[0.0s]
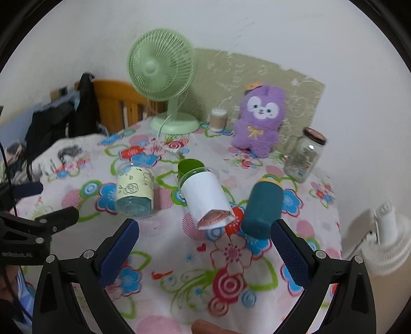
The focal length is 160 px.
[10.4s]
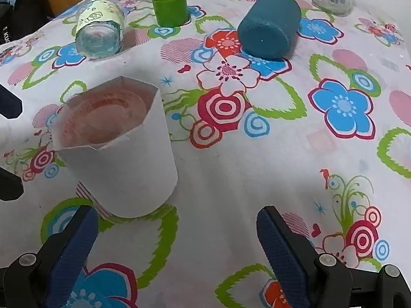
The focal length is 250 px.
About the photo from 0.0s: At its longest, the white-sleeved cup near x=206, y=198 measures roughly 0.11 m.
